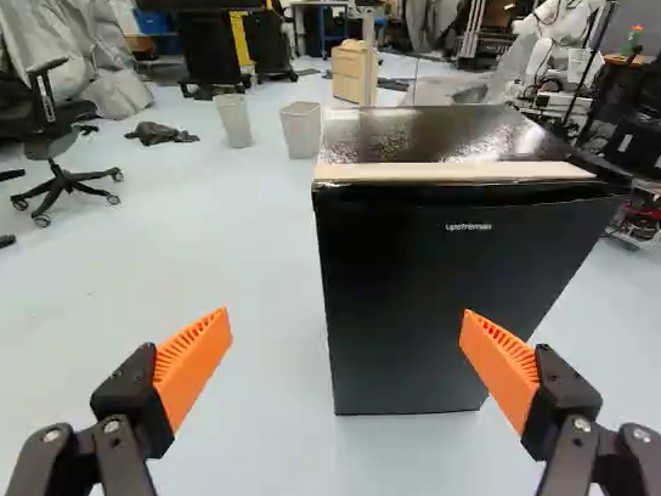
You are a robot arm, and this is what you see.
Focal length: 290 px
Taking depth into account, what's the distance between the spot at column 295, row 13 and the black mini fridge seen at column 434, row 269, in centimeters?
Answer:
789.3 centimeters
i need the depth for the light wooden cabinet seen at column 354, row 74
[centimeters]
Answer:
The light wooden cabinet seen at column 354, row 74 sits about 333.1 centimeters away.
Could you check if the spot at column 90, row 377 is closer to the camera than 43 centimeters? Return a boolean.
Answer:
False
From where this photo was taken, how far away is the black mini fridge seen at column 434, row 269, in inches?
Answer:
The camera is 19.1 inches from the black mini fridge seen at column 434, row 269.
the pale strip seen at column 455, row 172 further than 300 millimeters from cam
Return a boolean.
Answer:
True
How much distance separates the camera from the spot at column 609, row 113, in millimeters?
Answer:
Approximately 2058 millimeters.
